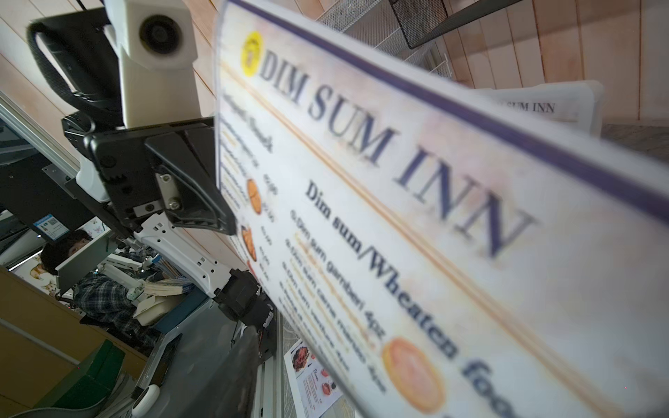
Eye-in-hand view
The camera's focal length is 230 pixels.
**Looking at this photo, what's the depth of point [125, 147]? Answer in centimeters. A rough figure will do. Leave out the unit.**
15

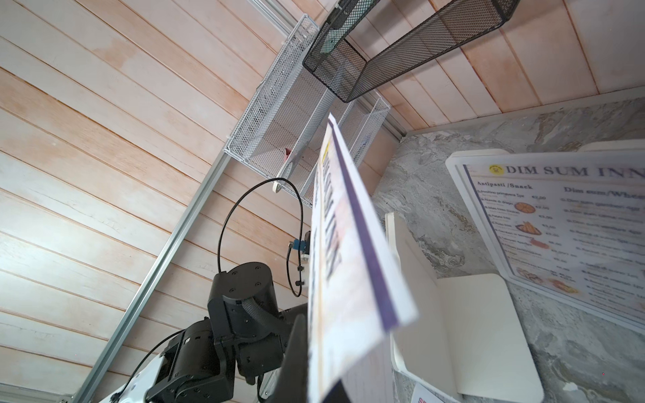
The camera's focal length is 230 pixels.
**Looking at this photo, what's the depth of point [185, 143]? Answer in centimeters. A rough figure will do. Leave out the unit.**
56

